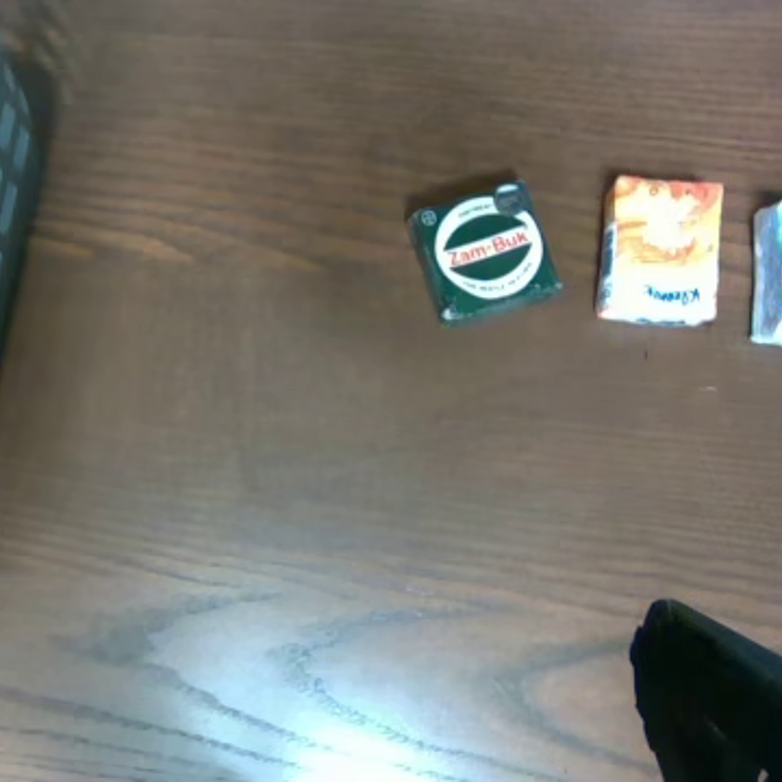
**Question:** What's the depth to the packet @ (x=661, y=246)?
**Answer:** Roughly 36.5 cm.

**Question:** need width of the packet @ (x=661, y=246)
**Answer:** My estimate is 5.6 cm.

